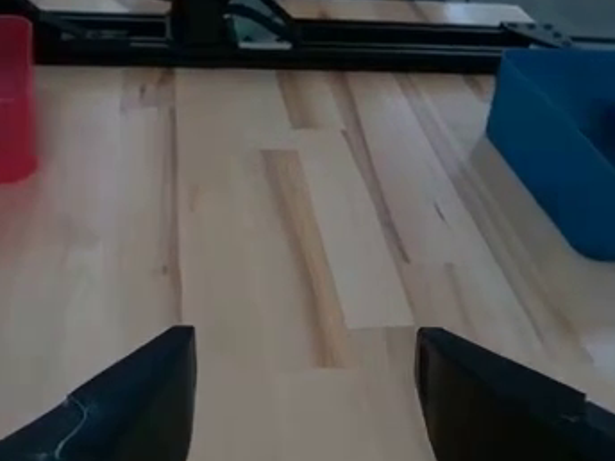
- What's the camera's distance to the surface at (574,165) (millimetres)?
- It's about 400 mm away.
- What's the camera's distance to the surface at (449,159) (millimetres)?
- It's about 471 mm away.
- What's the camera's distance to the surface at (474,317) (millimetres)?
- It's about 351 mm away.
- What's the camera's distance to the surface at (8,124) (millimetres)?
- It's about 349 mm away.
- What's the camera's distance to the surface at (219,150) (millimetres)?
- It's about 438 mm away.
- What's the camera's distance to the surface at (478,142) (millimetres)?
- It's about 498 mm away.
